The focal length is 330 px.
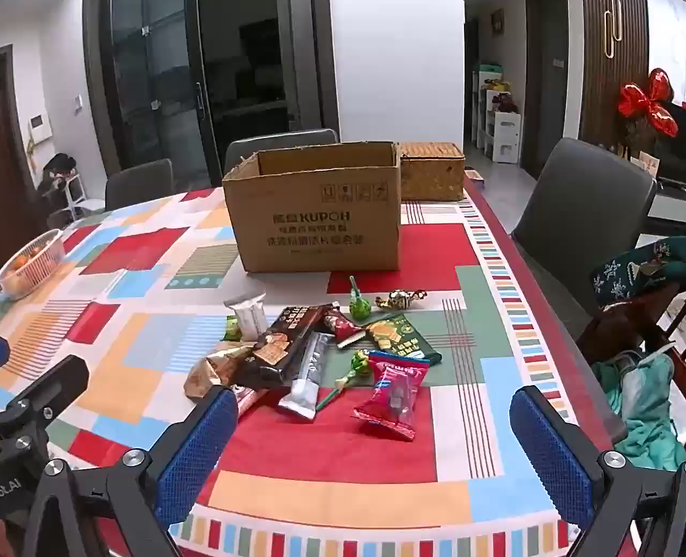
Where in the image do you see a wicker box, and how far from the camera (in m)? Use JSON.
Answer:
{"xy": [431, 172], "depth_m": 0.626}

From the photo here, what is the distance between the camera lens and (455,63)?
1.241m

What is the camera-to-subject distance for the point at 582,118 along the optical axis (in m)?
1.811

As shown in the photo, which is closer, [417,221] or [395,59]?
[417,221]

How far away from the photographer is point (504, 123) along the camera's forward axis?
3.059 m

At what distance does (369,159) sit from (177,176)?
1.792 metres

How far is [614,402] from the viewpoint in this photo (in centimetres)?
39.7

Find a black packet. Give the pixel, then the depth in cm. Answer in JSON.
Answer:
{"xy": [283, 344], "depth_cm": 32.7}

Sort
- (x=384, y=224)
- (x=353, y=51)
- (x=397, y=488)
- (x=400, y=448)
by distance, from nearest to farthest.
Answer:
(x=397, y=488) → (x=400, y=448) → (x=384, y=224) → (x=353, y=51)

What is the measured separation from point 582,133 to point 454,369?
8.568 ft

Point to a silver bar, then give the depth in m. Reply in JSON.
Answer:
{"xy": [310, 376], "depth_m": 0.308}

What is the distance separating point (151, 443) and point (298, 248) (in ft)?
1.026

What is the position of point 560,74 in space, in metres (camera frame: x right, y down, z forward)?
(1.875, -1.862, 2.068)

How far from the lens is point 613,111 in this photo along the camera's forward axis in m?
1.680

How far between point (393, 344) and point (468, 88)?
4378mm

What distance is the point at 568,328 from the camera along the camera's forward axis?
0.634 meters

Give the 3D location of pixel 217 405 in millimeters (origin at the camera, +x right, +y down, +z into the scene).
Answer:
(-42, 41, 97)

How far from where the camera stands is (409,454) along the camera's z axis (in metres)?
0.242

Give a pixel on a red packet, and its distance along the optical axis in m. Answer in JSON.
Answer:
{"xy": [391, 398], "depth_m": 0.268}

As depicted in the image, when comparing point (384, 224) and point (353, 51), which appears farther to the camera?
point (353, 51)

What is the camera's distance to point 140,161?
1.792 meters
